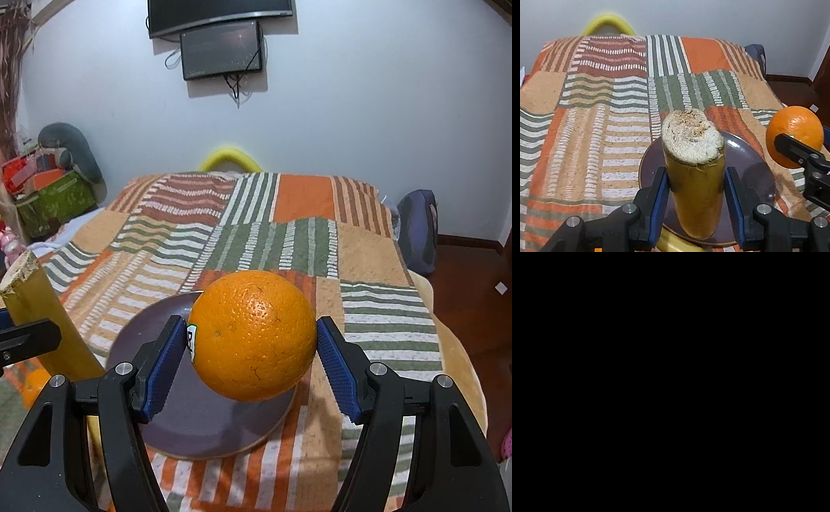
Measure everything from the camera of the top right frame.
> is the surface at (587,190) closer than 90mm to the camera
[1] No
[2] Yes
[1]
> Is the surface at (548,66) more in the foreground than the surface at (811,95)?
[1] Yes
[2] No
[1]
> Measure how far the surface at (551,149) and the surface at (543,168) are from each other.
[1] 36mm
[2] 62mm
[1]
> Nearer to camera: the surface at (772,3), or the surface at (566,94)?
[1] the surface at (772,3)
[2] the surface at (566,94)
[2]
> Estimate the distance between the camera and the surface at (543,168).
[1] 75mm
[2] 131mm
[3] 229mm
[3]
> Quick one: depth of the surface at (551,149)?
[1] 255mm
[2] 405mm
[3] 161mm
[1]
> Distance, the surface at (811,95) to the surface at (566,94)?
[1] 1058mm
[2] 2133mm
[2]
